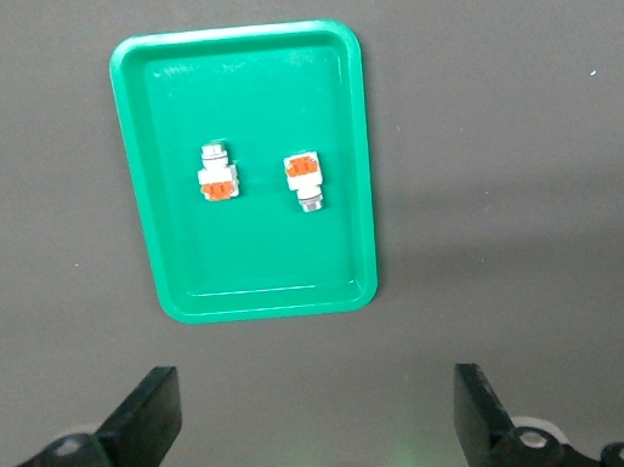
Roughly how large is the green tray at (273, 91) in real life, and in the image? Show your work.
Actual size ≈ 33.1 cm
Edge pixels: (232, 29), (258, 319)
Apparent size = √((258 - 232)² + (319 - 29)²) = 291 px
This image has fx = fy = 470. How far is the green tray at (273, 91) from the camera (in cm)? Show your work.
Depth = focal length × actual size / apparent size = 470 × 33.1 / 291 = 53.5 cm
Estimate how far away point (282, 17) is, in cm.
50.3
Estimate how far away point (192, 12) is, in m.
0.500
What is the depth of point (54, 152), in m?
0.538
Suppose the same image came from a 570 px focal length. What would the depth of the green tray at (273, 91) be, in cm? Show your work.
Depth = focal length × actual size / apparent size = 570 × 33.1 / 291 = 64.8 cm
